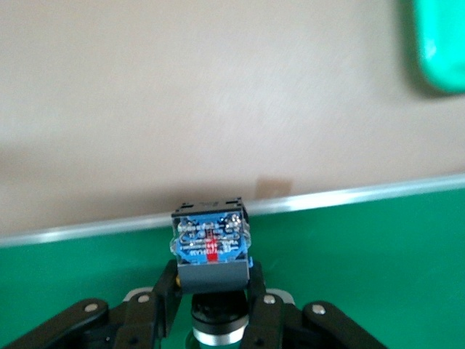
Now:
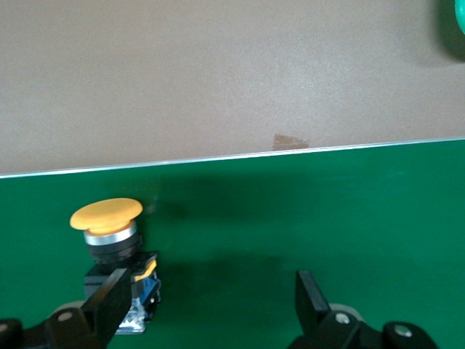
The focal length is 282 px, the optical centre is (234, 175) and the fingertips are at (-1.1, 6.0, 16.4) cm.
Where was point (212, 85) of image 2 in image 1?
[192, 130]
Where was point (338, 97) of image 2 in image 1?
[317, 138]
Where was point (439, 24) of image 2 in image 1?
[408, 62]
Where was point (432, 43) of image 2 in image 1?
[403, 82]
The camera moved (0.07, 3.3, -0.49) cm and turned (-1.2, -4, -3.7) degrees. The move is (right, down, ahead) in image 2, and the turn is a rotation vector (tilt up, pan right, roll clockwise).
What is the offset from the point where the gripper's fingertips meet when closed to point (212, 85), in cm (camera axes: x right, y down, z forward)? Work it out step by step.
Same point in image 1: (192, 130)
Lens distortion: small
Corrected for the turn = (192, 130) rotated by (1.2, 4, 3.7) degrees = (215, 122)
Parallax in y = 122 - 85 = 37 px
Pixels from centre = 122 - 175 = -53 px
Depth = (focal length * move down - pixels from centre * move ahead) / parallax = (282 * 3.3 - (-53) * (-0.49)) / 37 = (930.6 - 25.97) / 37 = 904.63 / 37 = 24.4 cm
Right of the camera = (x - centre x) * depth / focal length = (212 - 234) * 24.4 / 282 = -1.9 cm
Down from the camera = (y - centre y) * depth / focal length = (85 - 175) * 24.4 / 282 = -7.8 cm
Offset = (right, down, depth) - fingertips = (-1.9, -7.8, 24.4) - (-1.1, 6.0, 16.4) = (-0.8, -13.8, 8.0) cm
Would closing now pinch that exact spot? no
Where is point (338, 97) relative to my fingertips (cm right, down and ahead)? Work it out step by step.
Same point in image 1: (317, 138)
Lens distortion: small
Corrected for the turn = (317, 138) rotated by (1.2, 4, 3.7) degrees = (342, 137)
Parallax in y = 137 - 97 = 40 px
Pixels from centre = 137 - 175 = -38 px
Depth = (focal length * move down - pixels from centre * move ahead) / parallax = (282 * 3.3 - (-38) * (-0.49)) / 40 = (930.6 - 18.62) / 40 = 911.98 / 40 = 22.8 cm
Right of the camera = (x - centre x) * depth / focal length = (338 - 234) * 22.8 / 282 = 8.4 cm
Down from the camera = (y - centre y) * depth / focal length = (97 - 175) * 22.8 / 282 = -6.3 cm
Offset = (right, down, depth) - fingertips = (8.4, -6.3, 22.8) - (-1.1, 6.0, 16.4) = (9.5, -12.3, 6.4) cm
Would closing now pinch that exact spot? no
